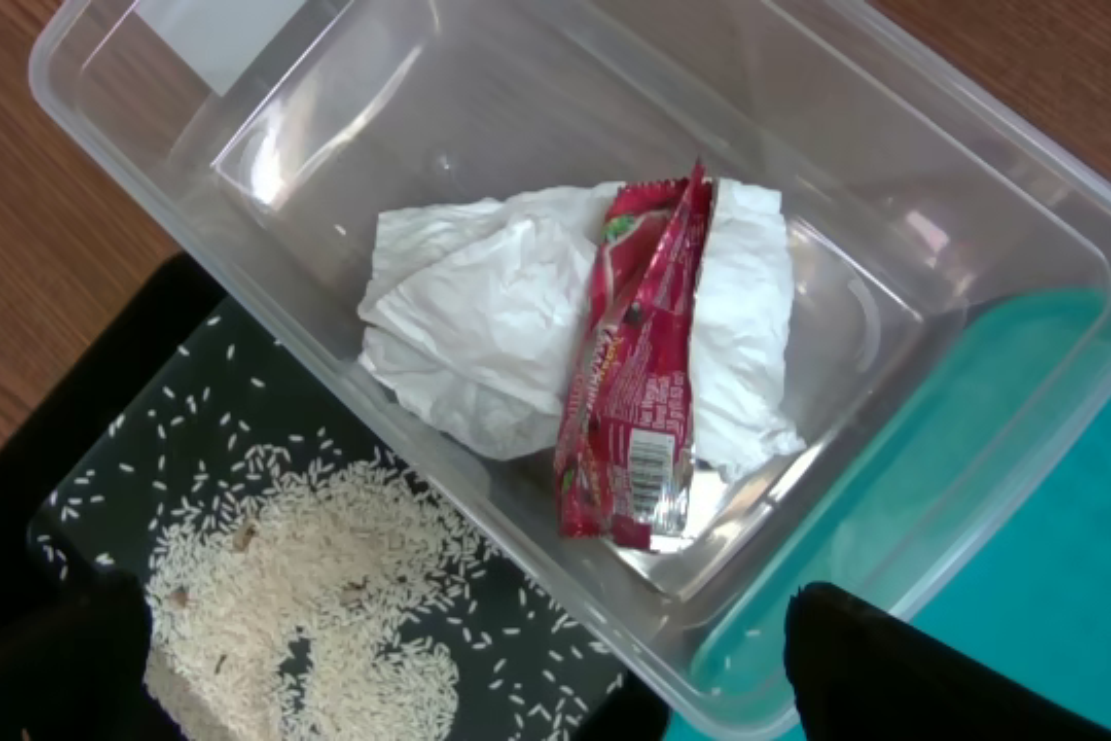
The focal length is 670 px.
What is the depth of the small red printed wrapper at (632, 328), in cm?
24.2
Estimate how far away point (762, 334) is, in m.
0.26
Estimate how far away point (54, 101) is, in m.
0.22
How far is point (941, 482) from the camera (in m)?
0.27
